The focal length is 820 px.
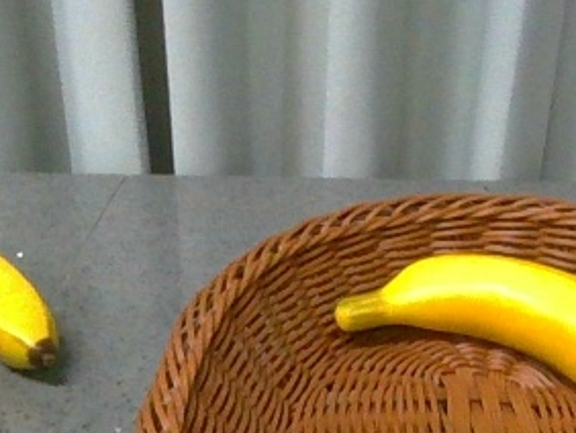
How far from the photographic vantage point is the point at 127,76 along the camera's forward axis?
2.010 ft

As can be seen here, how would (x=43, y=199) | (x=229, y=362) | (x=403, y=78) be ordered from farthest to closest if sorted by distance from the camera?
(x=403, y=78)
(x=43, y=199)
(x=229, y=362)

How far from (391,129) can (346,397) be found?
12.93 inches

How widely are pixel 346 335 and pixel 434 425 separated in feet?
0.224

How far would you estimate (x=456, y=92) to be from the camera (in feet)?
2.092

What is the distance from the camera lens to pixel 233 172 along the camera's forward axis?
0.652 m

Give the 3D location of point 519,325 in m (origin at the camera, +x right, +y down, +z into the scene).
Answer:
(0.104, 0.050, 0.366)

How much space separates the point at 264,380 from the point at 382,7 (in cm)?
34.2

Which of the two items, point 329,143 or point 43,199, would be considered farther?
point 329,143

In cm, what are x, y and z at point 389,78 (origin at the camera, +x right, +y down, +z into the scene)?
(7.5, -10.2, 62.3)

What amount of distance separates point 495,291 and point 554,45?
0.301 meters

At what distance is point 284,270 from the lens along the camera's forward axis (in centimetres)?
36.7

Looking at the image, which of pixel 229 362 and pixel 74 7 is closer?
pixel 229 362

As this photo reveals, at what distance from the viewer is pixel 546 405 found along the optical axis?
350mm

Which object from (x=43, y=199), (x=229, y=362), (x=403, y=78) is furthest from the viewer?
(x=403, y=78)

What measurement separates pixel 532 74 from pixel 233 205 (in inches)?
9.47

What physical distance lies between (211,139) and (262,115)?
0.047m

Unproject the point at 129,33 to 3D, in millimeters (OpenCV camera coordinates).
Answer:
(-114, -131, 600)

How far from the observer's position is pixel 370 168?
64.5 cm

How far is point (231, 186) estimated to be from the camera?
61.5cm

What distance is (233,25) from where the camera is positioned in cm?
60.7

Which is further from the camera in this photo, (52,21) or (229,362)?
(52,21)

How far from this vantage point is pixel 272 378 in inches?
13.56
